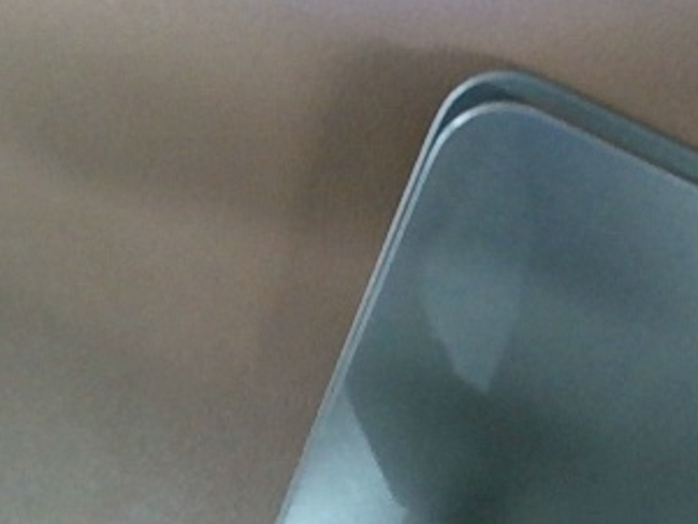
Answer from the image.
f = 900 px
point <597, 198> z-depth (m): 0.123
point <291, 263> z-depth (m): 0.140
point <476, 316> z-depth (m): 0.133
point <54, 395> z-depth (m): 0.158
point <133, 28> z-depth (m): 0.131
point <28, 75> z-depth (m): 0.137
